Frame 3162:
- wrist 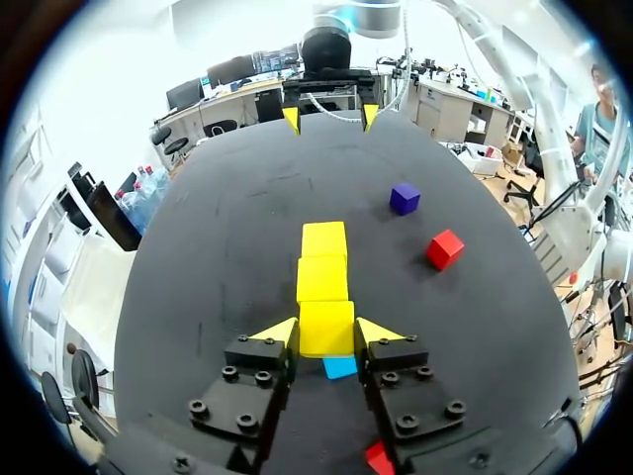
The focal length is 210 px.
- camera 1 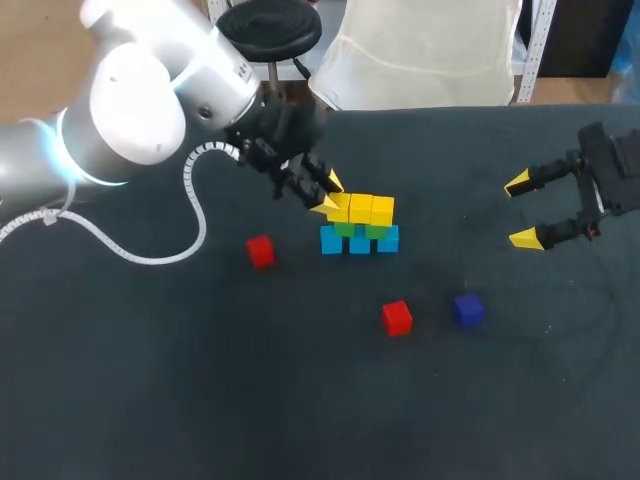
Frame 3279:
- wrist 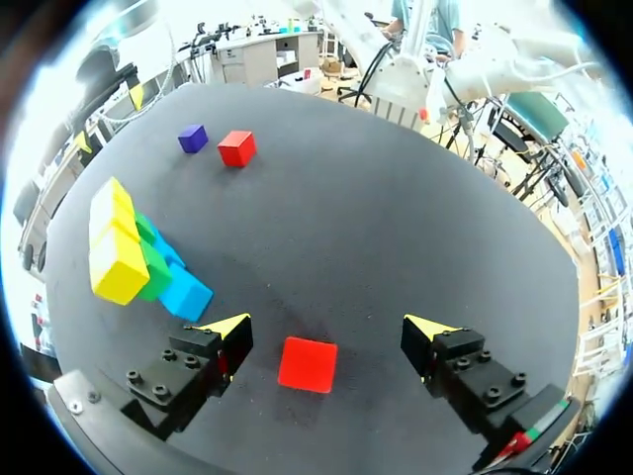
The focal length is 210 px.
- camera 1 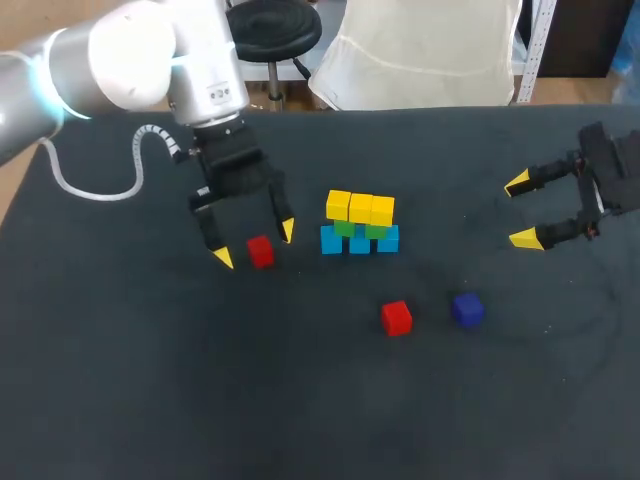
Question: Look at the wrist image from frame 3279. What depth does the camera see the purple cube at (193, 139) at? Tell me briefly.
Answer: Approximately 21.1cm.

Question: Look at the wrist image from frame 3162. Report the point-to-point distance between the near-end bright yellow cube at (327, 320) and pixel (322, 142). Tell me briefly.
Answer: They're about 42.6cm apart.

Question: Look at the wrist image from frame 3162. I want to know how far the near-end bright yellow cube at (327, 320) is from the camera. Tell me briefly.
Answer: 10.3cm or so.

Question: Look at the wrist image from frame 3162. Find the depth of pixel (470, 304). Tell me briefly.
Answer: It's about 18.7cm away.

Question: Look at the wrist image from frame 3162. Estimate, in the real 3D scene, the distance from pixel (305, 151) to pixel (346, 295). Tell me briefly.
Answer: ~37.4cm

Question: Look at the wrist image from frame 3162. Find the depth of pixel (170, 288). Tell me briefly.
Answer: Roughly 22.3cm from the viewpoint.

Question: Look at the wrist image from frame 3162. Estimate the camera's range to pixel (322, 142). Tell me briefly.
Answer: Looks like 43.6cm.

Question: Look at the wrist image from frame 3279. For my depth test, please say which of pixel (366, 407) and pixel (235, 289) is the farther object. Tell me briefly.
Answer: It would be pixel (235, 289).

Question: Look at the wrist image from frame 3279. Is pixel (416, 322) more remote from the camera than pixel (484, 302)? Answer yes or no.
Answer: no

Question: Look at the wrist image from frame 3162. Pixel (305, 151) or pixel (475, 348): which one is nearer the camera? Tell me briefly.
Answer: Pixel (475, 348) is closer.

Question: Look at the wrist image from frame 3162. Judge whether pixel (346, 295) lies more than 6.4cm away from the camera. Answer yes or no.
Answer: yes

